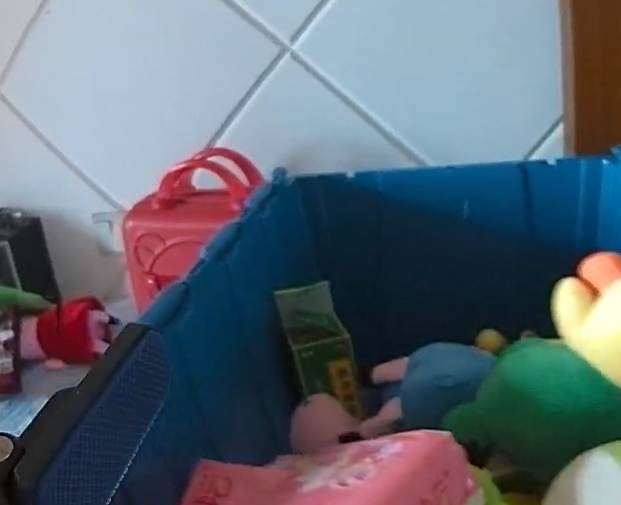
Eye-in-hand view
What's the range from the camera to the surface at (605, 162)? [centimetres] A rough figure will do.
Close to 56 centimetres.
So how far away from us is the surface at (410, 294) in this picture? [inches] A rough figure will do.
26 inches from the camera.
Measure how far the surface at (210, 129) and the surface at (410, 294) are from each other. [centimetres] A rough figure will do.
47 centimetres
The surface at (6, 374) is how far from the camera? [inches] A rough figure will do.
Roughly 30 inches.
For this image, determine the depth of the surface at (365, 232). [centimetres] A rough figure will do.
Looks like 65 centimetres.
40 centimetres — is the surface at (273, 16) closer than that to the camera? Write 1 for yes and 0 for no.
0
